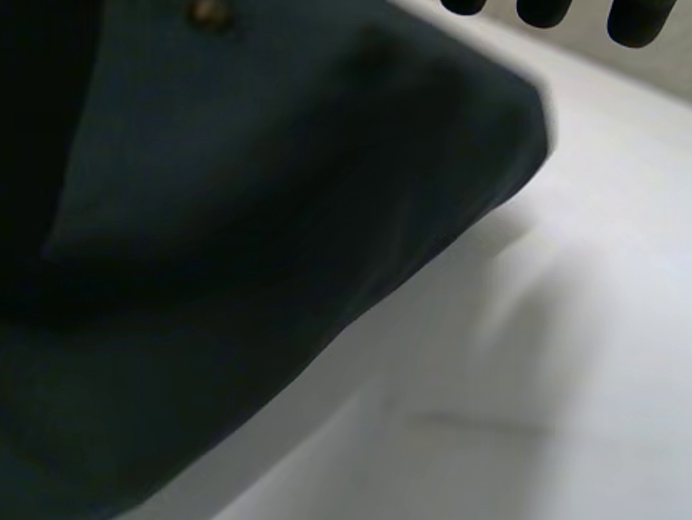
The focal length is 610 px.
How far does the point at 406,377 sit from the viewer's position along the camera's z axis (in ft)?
0.59

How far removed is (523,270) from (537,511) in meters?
0.11

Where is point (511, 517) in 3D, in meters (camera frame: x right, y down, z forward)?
(0.041, 0.063, 0.151)

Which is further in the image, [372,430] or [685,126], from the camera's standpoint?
[685,126]

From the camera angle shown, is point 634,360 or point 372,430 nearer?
point 372,430

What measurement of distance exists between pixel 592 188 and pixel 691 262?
0.06 m

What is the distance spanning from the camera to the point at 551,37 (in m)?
0.60

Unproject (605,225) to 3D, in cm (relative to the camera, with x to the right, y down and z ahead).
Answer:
(12.5, -1.7, 29.1)

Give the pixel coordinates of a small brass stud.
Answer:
[208,11]

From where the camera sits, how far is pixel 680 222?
1.039 feet

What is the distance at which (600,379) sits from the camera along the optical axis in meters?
0.20

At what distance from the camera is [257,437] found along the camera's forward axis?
6.03 inches

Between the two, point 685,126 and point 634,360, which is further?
point 685,126

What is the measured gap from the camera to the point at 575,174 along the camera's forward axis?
0.33 m

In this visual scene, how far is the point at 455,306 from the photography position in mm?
213

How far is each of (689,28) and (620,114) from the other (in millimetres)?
155

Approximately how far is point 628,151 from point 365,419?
0.31m

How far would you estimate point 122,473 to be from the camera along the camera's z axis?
0.433 feet
